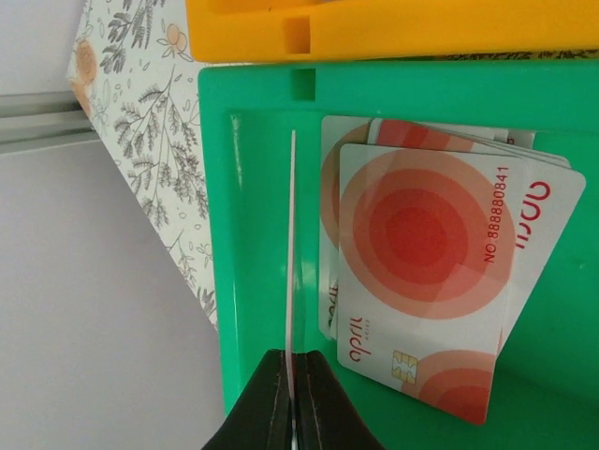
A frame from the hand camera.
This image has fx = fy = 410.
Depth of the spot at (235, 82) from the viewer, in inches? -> I'd estimate 3.8 in.
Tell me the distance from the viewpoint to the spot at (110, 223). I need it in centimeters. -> 31.5 cm, roughly.
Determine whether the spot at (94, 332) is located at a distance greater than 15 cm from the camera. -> Yes.
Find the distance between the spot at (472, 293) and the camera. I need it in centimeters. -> Roughly 11.9 cm.
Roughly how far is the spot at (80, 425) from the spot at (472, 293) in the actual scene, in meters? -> approx 0.241 m
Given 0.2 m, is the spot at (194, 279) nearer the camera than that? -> No.
